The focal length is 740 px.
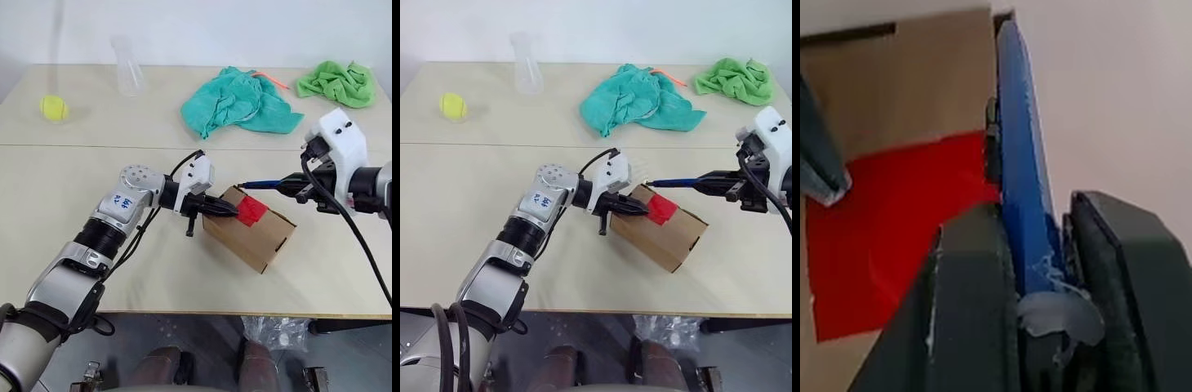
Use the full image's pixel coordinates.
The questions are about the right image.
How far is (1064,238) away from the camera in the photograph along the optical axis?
0.093 metres

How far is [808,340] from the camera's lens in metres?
0.172

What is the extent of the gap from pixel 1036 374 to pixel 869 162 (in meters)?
0.125

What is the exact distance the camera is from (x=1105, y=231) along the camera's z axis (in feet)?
0.269

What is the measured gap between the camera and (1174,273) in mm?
74

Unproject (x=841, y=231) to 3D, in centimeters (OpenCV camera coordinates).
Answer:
(-3.8, 0.8, 18.0)

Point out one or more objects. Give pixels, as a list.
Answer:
- tape (888,234)

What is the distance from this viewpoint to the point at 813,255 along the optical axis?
0.585ft

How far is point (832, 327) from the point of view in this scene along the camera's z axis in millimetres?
172

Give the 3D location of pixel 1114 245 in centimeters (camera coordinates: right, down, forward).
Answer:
(1.3, 0.5, 7.9)

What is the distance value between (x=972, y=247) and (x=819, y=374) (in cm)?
10.4

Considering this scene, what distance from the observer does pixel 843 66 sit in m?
0.197

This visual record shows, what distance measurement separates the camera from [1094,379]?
7.1 centimetres
